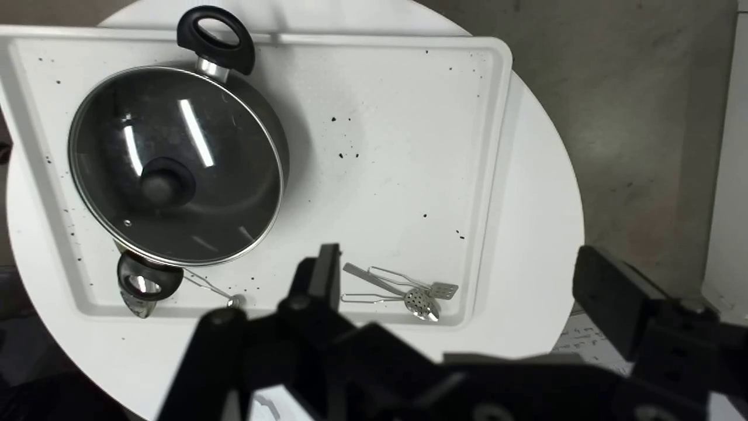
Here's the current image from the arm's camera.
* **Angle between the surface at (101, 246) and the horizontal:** 0 degrees
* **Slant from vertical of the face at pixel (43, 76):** 89 degrees
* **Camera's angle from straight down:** 26 degrees
